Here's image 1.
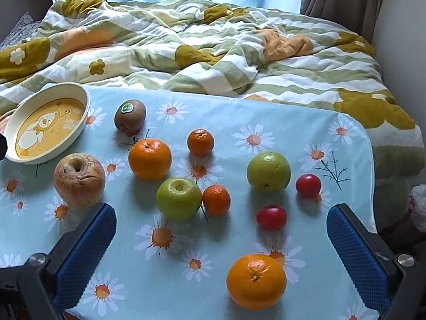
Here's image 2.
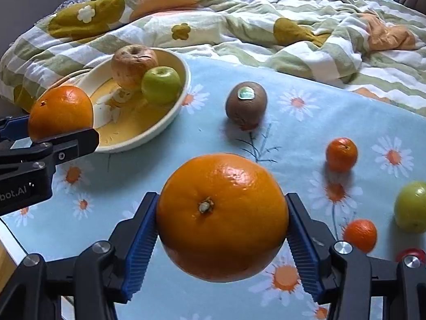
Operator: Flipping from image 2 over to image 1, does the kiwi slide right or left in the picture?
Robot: left
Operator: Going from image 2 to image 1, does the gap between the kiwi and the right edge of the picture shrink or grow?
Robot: grow
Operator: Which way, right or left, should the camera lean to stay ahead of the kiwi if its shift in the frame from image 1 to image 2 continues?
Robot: right
